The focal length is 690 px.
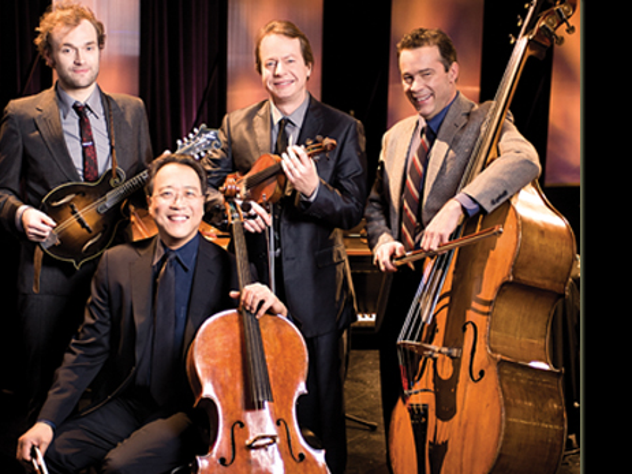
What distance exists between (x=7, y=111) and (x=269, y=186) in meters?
0.98

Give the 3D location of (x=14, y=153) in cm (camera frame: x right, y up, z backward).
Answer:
(-105, 29, -234)

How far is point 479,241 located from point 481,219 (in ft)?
0.25

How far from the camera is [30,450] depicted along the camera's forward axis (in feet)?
5.88

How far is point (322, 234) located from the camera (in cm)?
234

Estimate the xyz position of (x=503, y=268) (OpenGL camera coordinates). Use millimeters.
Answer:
(514, -86, -1924)

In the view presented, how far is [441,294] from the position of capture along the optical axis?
2050 millimetres

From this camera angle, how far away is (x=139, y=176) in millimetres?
2357

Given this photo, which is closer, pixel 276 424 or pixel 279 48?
pixel 276 424

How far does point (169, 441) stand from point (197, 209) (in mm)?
674

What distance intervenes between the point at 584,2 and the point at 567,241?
63 centimetres

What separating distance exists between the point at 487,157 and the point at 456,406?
2.39 ft

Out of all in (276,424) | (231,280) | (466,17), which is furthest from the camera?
(466,17)

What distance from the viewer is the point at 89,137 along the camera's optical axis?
2.37m

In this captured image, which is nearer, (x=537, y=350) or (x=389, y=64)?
(x=537, y=350)

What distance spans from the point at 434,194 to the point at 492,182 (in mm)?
230

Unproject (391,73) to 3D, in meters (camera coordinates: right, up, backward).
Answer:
(0.58, 1.26, -5.34)

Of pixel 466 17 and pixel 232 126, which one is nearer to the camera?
pixel 232 126

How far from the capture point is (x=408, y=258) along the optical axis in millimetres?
2072

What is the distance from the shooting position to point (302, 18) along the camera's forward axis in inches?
148

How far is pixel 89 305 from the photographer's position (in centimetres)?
203

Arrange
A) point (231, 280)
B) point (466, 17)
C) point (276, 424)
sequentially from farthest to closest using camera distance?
point (466, 17)
point (231, 280)
point (276, 424)

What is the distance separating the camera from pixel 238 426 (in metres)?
1.73
